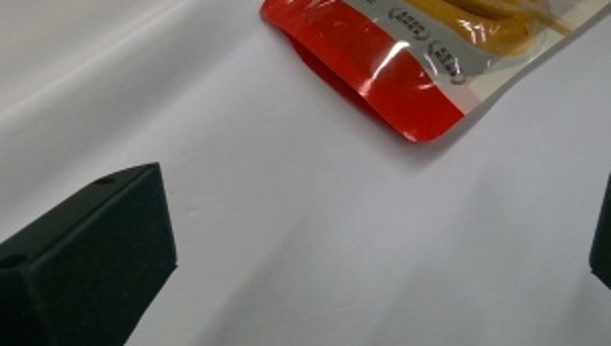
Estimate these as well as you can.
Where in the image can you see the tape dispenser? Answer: I don't see the tape dispenser anywhere in the frame.
